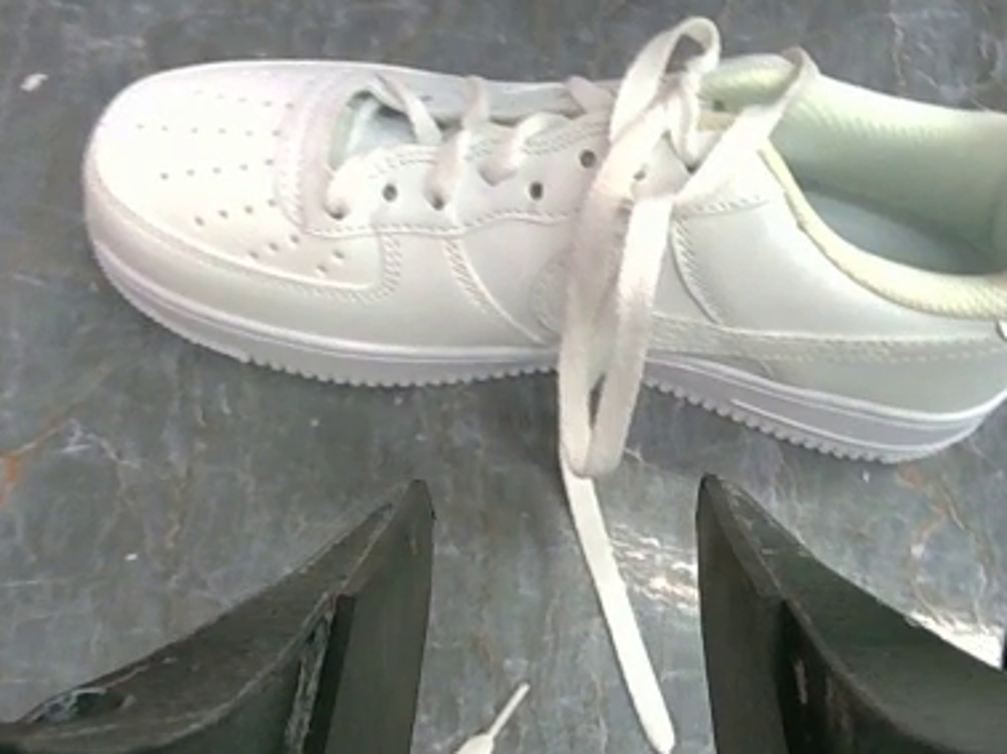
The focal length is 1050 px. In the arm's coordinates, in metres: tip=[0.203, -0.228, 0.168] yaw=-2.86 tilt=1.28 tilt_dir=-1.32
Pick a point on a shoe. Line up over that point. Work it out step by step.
Shoe: at (811, 254)
Spot straight below the gripper: (531, 662)
Offset right in the image ≈ 0.061 m
Offset up in the image ≈ 0.079 m
Image right, in the arm's axes = (cos(yaw), sin(yaw)) = (cos(-2.86), sin(-2.86)) = (-0.961, -0.278)
Image up, in the arm's axes = (-sin(yaw), cos(yaw)) = (0.278, -0.961)
Move = offset right × image right + offset up × image up = 0.061 × (-0.961, -0.278) + 0.079 × (0.278, -0.961) = (-0.037, -0.093) m
Goal = tip + move = (0.203, -0.228) + (-0.037, -0.093) = (0.166, -0.321) m
Distance to move = √((-0.037)² + (-0.093)²) = 0.100 m
Already lined up (within 0.02 m)? 0.100 ≥ 0.02, so no
